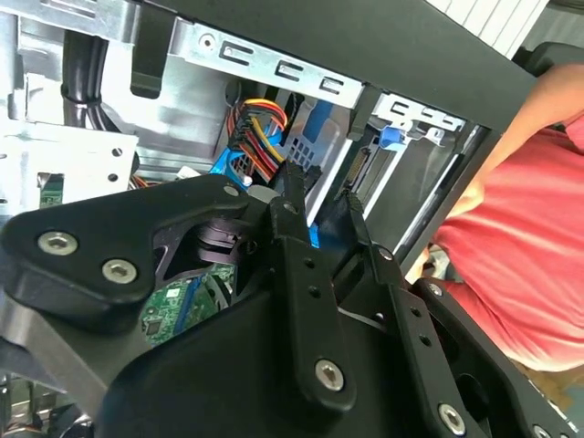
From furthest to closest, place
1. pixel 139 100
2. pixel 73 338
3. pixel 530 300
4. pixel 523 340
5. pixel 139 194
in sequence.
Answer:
1. pixel 523 340
2. pixel 530 300
3. pixel 139 100
4. pixel 139 194
5. pixel 73 338

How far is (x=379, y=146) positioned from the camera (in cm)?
20.9

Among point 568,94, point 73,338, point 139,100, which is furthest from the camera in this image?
point 568,94

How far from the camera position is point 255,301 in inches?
3.21

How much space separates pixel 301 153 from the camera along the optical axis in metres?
0.23

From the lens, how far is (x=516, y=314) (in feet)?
2.50

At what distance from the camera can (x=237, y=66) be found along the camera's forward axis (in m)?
0.12

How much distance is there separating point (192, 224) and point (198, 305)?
31.4cm

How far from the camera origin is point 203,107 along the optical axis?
0.30m

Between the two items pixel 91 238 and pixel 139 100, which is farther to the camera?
pixel 139 100

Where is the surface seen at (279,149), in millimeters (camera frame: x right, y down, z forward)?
(-7, -48, 253)

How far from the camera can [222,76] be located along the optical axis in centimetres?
29.6

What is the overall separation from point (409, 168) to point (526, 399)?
0.21 m

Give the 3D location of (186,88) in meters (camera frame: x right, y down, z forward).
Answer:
(-0.083, -0.103, 0.289)

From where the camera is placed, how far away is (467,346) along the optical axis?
0.10 meters

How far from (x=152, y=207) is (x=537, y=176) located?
29.99 inches

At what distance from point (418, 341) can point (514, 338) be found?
879 mm

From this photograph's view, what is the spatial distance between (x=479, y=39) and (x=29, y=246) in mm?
197

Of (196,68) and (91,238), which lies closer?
(91,238)

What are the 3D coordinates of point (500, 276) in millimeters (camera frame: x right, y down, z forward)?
(438, 122, 749)

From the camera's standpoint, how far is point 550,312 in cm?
71.0

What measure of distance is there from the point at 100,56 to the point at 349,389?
129 mm

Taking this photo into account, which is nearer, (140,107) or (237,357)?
(237,357)
